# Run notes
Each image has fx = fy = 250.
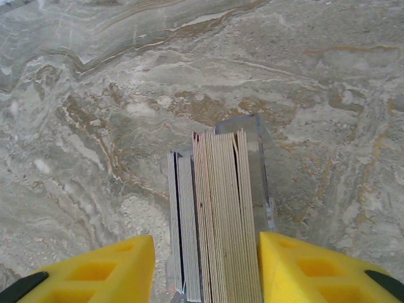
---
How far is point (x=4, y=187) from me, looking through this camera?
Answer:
Its depth is about 33 centimetres.
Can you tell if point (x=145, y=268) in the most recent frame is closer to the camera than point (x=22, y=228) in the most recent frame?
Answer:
yes
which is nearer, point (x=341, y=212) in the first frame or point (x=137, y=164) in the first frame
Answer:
Should be point (x=341, y=212) in the first frame.
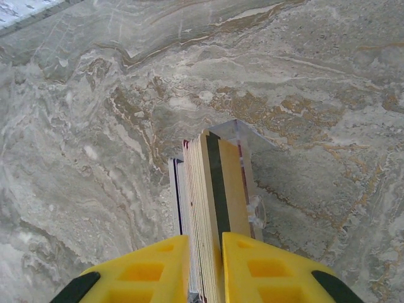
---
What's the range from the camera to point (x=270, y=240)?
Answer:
21 centimetres or so.
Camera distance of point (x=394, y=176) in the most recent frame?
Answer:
Roughly 17 centimetres from the viewpoint.
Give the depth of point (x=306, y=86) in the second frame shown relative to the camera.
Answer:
Roughly 21 centimetres.
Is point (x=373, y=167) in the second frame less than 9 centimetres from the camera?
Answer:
no
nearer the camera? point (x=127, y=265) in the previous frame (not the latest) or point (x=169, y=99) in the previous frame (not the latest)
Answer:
Point (x=127, y=265) in the previous frame (not the latest), it seems.
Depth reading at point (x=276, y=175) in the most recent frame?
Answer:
Close to 21 centimetres.
